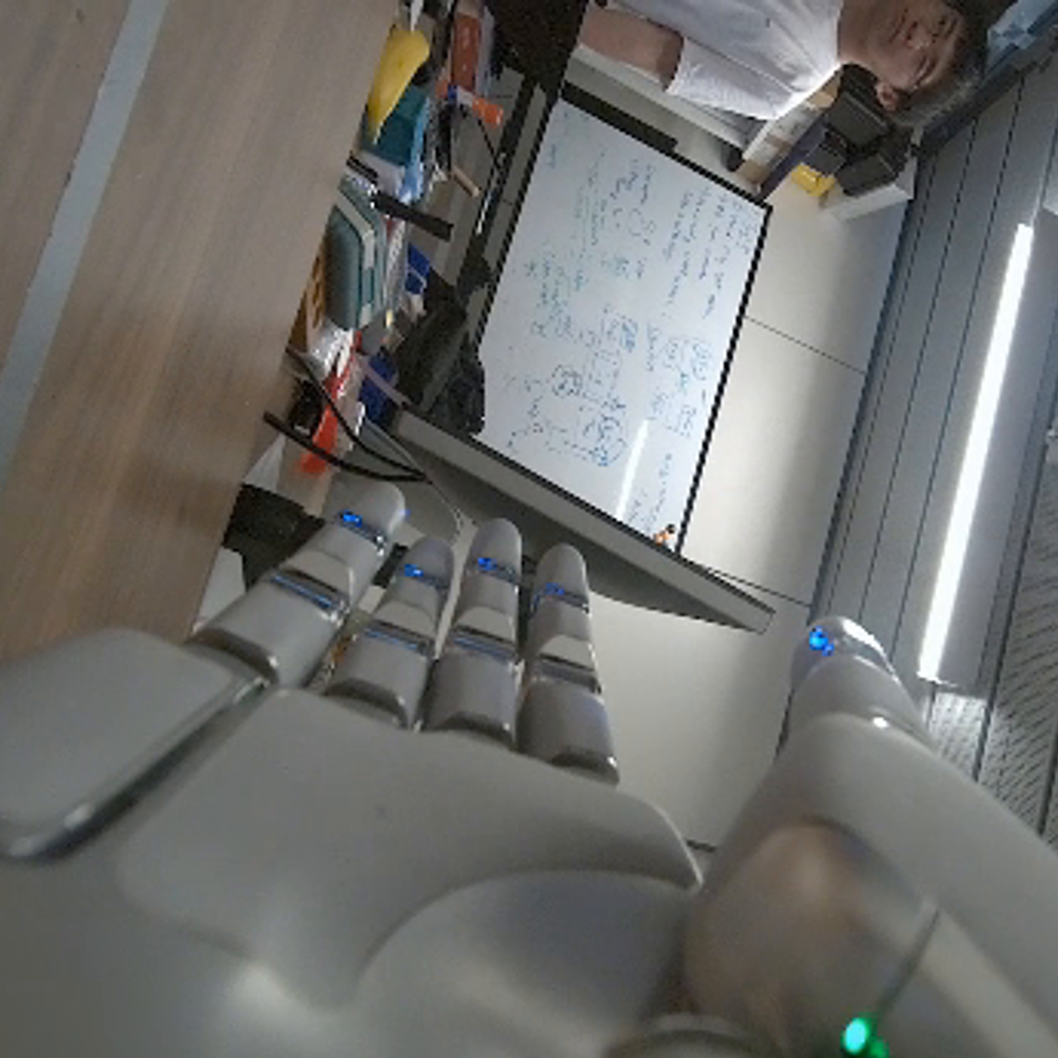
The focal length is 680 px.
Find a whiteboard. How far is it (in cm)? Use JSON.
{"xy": [636, 243], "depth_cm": 212.7}
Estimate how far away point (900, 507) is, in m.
2.229
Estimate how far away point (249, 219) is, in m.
0.341
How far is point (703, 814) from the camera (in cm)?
241.9
